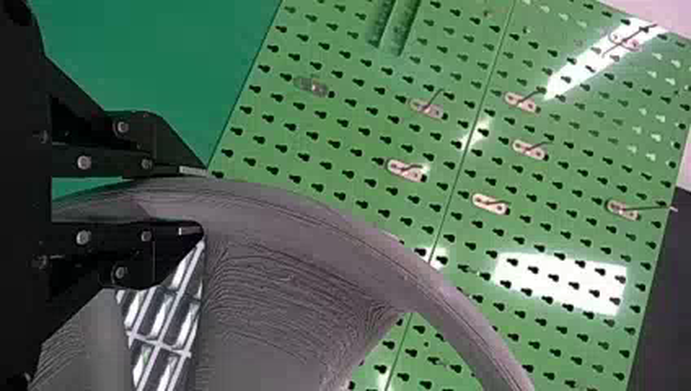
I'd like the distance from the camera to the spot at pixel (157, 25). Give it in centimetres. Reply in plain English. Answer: The scene depth at the spot at pixel (157, 25) is 74.5 cm.
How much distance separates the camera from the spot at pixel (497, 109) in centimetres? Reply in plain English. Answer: The distance between the lens and the spot at pixel (497, 109) is 78.1 cm.
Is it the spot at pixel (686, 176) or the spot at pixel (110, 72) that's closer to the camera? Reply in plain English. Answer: For the spot at pixel (686, 176) versus the spot at pixel (110, 72), closer to the camera is the spot at pixel (110, 72).
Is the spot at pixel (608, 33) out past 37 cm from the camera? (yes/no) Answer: yes
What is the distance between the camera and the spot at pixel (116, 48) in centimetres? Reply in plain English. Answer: The depth of the spot at pixel (116, 48) is 72.9 cm.
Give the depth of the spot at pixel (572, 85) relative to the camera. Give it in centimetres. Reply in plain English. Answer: The spot at pixel (572, 85) has a depth from the camera of 80.5 cm.
